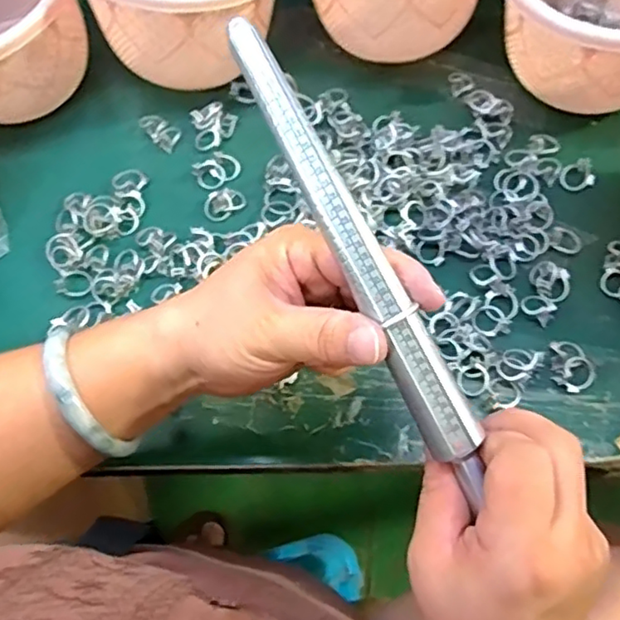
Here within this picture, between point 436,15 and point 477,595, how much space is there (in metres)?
0.364

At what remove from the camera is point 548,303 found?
36.6cm

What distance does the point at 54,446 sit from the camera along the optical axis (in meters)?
0.274

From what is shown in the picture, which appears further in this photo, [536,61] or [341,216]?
[536,61]

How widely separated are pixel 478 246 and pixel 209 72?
0.742 ft

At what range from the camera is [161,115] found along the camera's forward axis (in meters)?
0.469

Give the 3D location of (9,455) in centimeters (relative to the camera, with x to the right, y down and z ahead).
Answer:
(-13.3, 6.5, 27.0)

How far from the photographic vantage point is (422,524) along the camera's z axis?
24.5cm

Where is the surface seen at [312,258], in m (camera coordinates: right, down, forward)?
(0.001, -0.021, 0.259)

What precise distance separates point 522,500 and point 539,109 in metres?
0.325

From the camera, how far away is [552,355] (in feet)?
1.143

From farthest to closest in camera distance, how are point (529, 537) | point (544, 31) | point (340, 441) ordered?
1. point (544, 31)
2. point (340, 441)
3. point (529, 537)

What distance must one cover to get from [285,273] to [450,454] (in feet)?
0.334

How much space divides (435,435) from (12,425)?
0.183 meters

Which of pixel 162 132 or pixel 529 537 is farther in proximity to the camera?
pixel 162 132

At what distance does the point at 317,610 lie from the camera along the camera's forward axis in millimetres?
319

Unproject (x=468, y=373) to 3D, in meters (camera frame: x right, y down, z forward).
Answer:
(0.093, 0.038, 0.350)

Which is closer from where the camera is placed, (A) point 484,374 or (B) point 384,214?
(A) point 484,374

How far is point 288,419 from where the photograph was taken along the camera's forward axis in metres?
0.352

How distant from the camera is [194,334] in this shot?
0.855 ft

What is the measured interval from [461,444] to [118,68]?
38.7 cm

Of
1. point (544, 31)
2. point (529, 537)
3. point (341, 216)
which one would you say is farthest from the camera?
point (544, 31)

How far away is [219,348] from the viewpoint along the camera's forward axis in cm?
25.6
